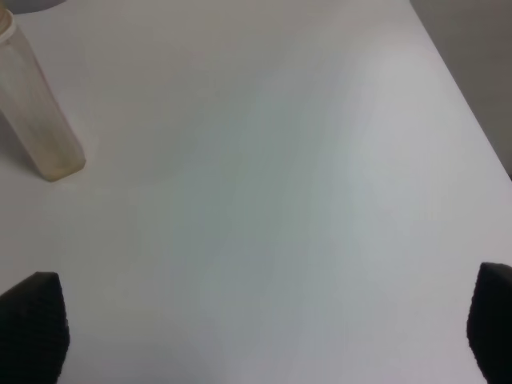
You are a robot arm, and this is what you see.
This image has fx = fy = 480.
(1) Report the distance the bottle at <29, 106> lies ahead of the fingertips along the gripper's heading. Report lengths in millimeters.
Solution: approx. 337 mm
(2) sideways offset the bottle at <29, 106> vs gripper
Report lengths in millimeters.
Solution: left 206 mm
